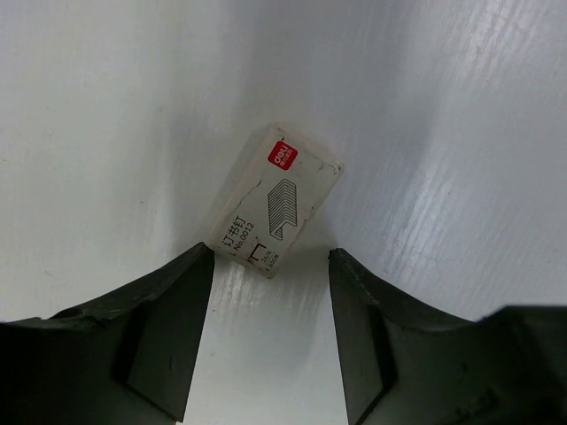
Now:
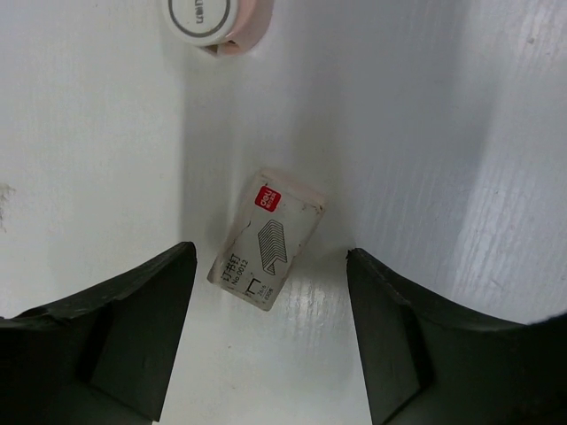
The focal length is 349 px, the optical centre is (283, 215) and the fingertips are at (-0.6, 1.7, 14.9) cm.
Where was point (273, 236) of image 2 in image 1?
[284, 198]
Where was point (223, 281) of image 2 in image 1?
[224, 246]
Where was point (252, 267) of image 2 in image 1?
[258, 231]
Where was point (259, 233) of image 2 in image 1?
[269, 193]
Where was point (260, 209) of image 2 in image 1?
[272, 166]
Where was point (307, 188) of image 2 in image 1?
[322, 147]
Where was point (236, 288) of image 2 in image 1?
[239, 254]
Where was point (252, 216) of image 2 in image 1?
[264, 174]
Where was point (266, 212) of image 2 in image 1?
[279, 170]
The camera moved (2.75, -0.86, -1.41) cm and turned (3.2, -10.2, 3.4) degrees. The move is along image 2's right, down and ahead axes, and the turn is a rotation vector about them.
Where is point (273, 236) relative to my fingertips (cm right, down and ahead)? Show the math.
Match in image 1: (284, 198)
Lens distortion: small
Without the rotation = (284, 198) rotated by (-3.2, 10.2, -3.4) degrees = (346, 216)
Parallax in x = 346 - 273 = 73 px
Pixels from centre = 346 - 283 = 63 px
Depth = (focal length × move right - pixels from centre × move ahead) / parallax = (349 × 2.75 - 63 × (-1.41)) / 73 = (959.75 - (-88.83)) / 73 = 1048.58 / 73 = 14.4 cm
Right of the camera = (x - centre x) × depth / focal length = (273 - 283) × 14.4 / 349 = -0.4 cm
Down from the camera = (y - centre y) × depth / focal length = (236 - 215) × 14.4 / 349 = 0.9 cm
From the fingertips = (right, down, depth) - fingertips = (-0.4, 0.9, 14.4) - (-0.6, 1.7, 14.9) = (0.2, -0.8, -0.5) cm
Would closing now pinch that exact spot? yes
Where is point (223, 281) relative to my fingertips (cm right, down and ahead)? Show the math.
Match in image 1: (224, 246)
Lens distortion: small
Without the rotation = (224, 246) rotated by (-3.2, 10.2, -3.4) degrees = (289, 267)
Parallax in x = 289 - 223 = 66 px
Pixels from centre = 289 - 283 = 6 px
Depth = (focal length × move right - pixels from centre × move ahead) / parallax = (349 × 2.75 - 6 × (-1.41)) / 66 = (959.75 - (-8.46)) / 66 = 968.21 / 66 = 14.7 cm
Right of the camera = (x - centre x) × depth / focal length = (223 - 283) × 14.7 / 349 = -2.5 cm
Down from the camera = (y - centre y) × depth / focal length = (281 - 215) × 14.7 / 349 = 2.8 cm
From the fingertips = (right, down, depth) - fingertips = (-2.5, 2.8, 14.7) - (-0.6, 1.7, 14.9) = (-1.9, 1.1, -0.2) cm
Would closing now pinch that exact spot? yes
